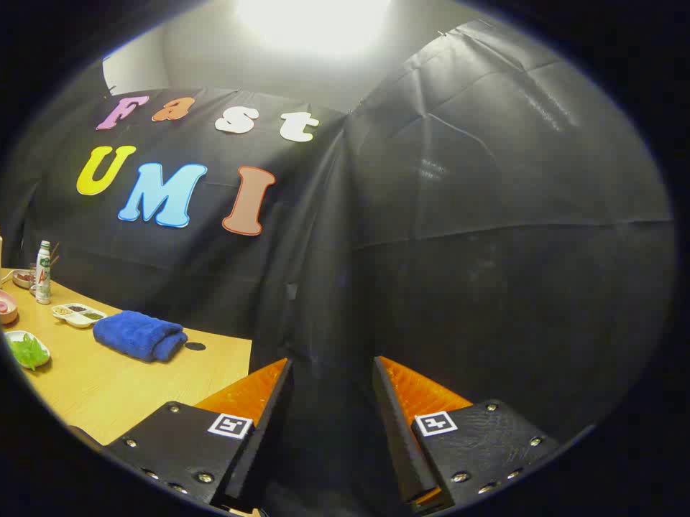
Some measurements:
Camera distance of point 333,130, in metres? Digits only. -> 0.604
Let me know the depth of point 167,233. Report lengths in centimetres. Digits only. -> 48.6
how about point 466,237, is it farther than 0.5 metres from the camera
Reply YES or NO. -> NO.
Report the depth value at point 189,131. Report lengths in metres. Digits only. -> 0.489
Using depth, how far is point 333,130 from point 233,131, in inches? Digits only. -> 11.6
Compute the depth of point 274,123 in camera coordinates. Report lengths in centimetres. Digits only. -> 58.5
